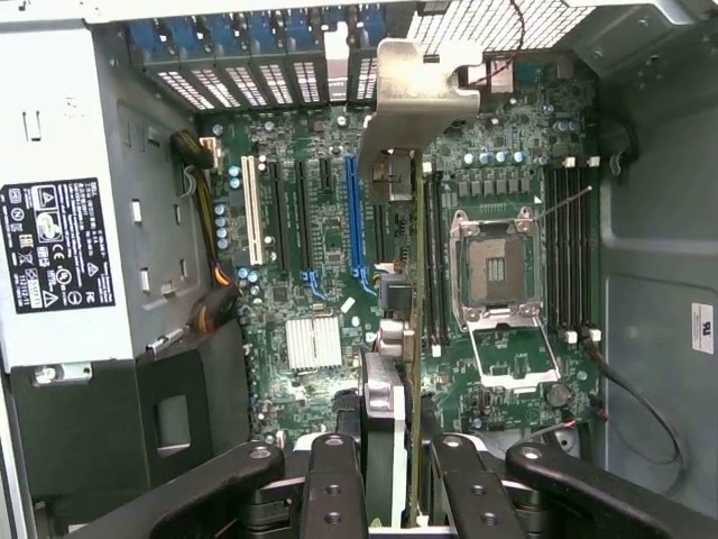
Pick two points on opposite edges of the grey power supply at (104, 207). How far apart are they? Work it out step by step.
Real span ≈ 15.6 cm
Endpoints: (104, 51), (104, 359)
Span in pixels = 359 - 51 = 308 px
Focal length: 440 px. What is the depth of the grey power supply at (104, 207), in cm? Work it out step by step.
Distance = focal length · real span / span in pixels = 440 · 15.6 / 308 = 22.3 cm
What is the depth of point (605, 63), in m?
0.30
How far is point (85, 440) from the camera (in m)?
0.23
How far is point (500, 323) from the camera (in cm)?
36.6
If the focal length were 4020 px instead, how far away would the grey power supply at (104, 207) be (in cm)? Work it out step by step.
Distance = focal length · real span / span in pixels = 4020 · 15.6 / 308 = 203.6 cm
